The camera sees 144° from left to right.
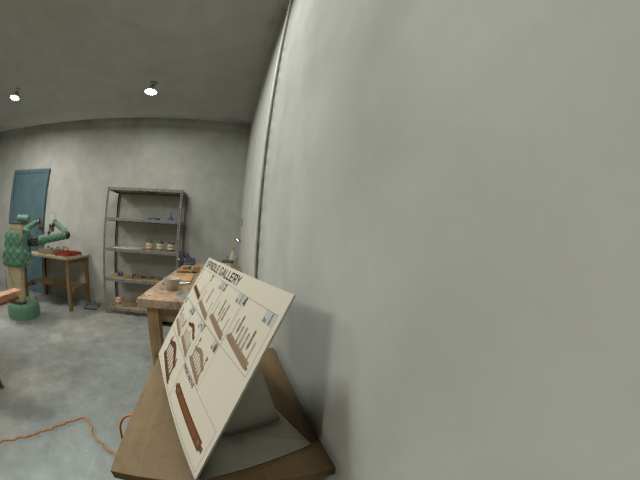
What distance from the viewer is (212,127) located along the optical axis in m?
3.55

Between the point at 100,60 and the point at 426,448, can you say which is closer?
the point at 426,448

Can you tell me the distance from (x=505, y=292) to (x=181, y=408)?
461 mm

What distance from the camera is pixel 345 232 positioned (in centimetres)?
30.9

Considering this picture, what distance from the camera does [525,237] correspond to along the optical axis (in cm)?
10.2

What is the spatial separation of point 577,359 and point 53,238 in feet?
13.56

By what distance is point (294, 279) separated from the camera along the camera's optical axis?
1.710ft

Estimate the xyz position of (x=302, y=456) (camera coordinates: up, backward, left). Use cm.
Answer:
(-33.0, -28.9, 2.7)

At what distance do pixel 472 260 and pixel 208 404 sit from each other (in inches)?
13.92

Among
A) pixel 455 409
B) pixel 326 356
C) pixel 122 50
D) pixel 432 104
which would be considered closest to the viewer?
pixel 455 409

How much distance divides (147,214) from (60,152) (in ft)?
7.45

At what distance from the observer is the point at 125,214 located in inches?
122.76

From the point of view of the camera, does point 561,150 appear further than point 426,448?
No

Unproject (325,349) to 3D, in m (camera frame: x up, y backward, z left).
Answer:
(-0.157, -0.343, -0.008)

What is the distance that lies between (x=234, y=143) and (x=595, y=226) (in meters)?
4.20

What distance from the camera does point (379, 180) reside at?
9.53 inches

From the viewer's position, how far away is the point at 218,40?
173.6 cm

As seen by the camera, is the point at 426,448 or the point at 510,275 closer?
the point at 510,275

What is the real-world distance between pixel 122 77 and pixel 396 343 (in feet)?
11.97

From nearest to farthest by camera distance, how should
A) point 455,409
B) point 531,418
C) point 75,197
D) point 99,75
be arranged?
1. point 531,418
2. point 455,409
3. point 99,75
4. point 75,197

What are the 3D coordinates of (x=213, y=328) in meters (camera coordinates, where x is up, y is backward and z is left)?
(-0.148, -0.384, 0.178)

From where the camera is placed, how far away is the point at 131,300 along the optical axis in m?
3.17

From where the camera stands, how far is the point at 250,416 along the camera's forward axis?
0.34 m
